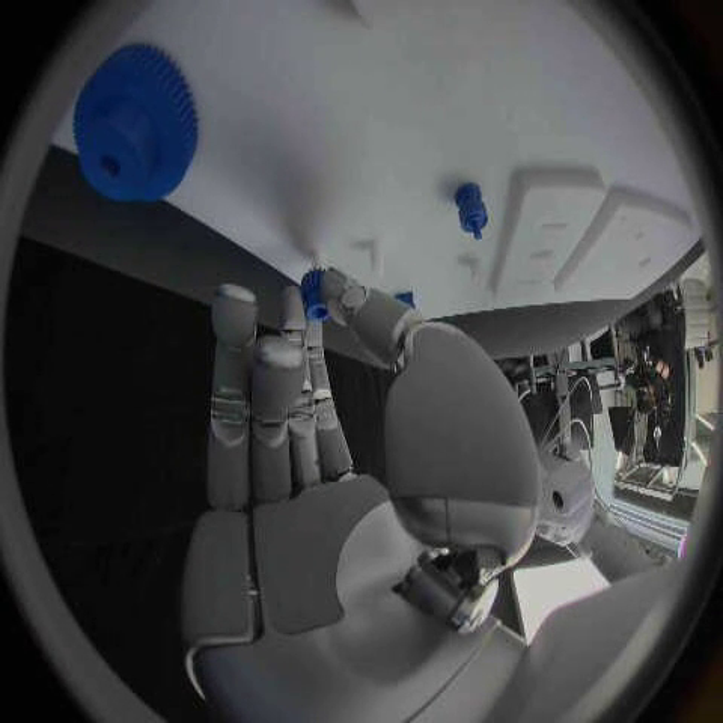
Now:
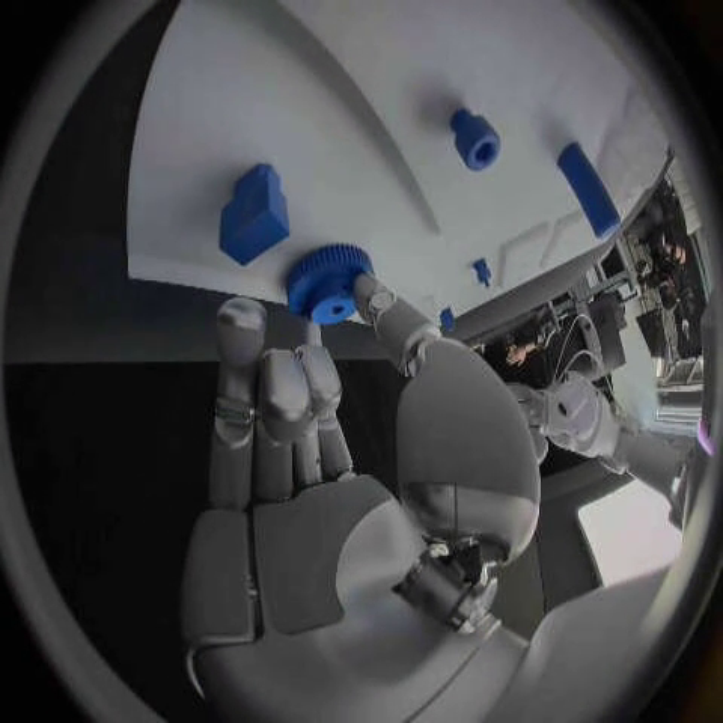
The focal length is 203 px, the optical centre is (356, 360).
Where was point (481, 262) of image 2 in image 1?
[470, 190]
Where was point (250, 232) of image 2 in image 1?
moved
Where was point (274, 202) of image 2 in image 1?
moved
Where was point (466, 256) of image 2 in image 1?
[439, 154]
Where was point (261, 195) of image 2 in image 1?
moved
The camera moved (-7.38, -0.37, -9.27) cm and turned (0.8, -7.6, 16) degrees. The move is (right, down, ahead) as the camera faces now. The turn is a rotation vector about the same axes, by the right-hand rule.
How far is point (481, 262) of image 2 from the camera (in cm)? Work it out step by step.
Match in image 1: (470, 190)
Lens distortion: too large to triangulate
Depth by eye ≈ 16.1 cm
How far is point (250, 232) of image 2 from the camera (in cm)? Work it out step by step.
Match in image 1: it moved, so can't triangulate
Depth by eye ≈ 5.2 cm
